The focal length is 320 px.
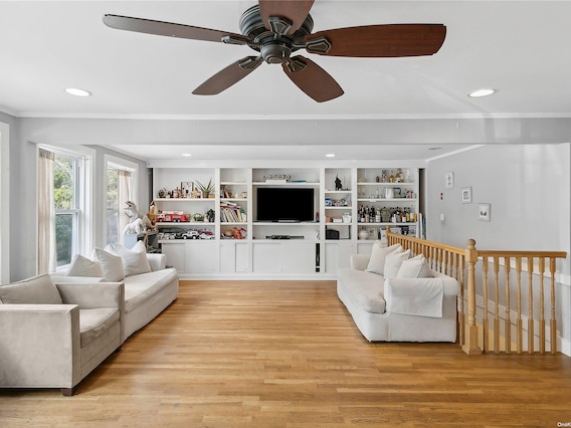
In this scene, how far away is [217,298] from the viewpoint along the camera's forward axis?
4745mm

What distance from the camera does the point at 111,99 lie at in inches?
106

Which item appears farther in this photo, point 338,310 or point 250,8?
point 338,310

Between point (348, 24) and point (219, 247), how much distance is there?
16.3 ft

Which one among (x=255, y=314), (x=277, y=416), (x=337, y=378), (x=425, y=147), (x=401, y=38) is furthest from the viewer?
(x=425, y=147)

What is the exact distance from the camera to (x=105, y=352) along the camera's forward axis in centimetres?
271

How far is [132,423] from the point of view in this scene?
79.4 inches

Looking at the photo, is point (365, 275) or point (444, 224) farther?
point (444, 224)

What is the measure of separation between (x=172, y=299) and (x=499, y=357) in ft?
12.4

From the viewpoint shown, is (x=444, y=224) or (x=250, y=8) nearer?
(x=250, y=8)

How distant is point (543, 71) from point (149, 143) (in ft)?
10.7

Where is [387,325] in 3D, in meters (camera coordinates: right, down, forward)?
(1.02, 1.12, 3.30)

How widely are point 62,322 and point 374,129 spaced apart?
313cm

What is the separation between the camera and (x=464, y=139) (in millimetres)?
3216

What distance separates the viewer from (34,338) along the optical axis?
224 cm

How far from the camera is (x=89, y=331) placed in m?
2.48

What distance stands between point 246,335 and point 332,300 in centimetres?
169

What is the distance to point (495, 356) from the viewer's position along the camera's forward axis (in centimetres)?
311

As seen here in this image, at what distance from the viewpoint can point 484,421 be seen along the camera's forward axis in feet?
7.01

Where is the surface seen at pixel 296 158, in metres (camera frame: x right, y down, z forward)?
(0.18, -1.02, 5.89)

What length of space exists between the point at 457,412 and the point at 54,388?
285 cm

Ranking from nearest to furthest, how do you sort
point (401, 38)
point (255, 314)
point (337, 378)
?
point (401, 38) → point (337, 378) → point (255, 314)

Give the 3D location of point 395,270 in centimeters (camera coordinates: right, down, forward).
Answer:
(129, 67, 386)
